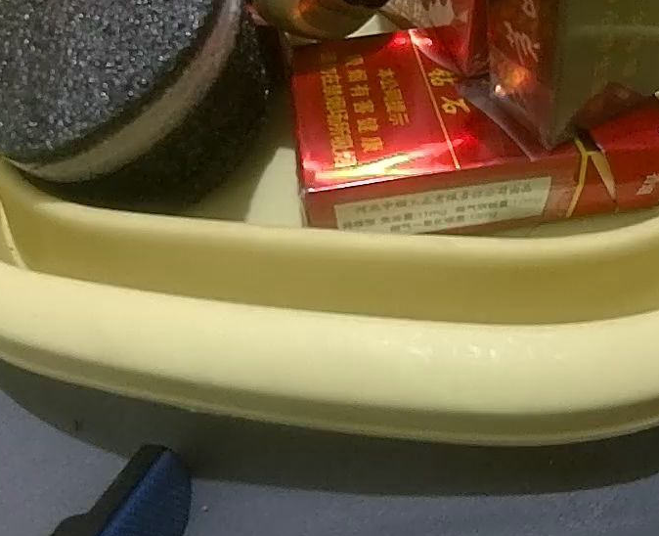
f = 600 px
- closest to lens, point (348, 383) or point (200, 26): point (348, 383)
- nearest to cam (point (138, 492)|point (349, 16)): point (138, 492)
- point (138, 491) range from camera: 9.7 cm
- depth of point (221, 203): 13.9 cm
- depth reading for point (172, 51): 10.6 cm
